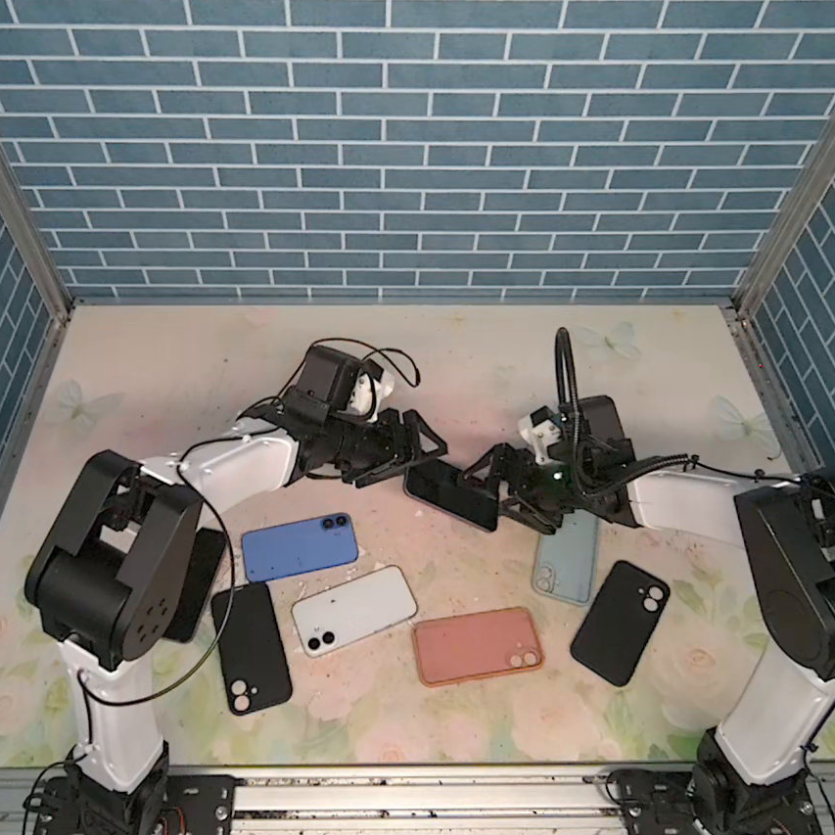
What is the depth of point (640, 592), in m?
0.910
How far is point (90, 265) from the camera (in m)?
1.221
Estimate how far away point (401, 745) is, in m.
0.800
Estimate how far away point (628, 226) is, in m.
1.159
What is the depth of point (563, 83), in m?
0.966
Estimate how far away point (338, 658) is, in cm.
86.0
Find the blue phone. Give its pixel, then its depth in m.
(281, 550), 0.954 m
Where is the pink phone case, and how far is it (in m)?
(468, 646), 0.871 m
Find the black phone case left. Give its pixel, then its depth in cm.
(253, 653), 85.9 cm
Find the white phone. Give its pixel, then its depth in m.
(370, 602), 0.902 m
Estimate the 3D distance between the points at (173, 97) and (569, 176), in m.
0.578
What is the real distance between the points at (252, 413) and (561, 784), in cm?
52.7
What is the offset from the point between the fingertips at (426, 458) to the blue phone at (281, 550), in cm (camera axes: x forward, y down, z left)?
3.4, 12.6, 19.0
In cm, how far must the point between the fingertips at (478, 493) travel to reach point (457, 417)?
15.8
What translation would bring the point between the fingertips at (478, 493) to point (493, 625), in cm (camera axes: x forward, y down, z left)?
-7.3, 14.9, -0.9
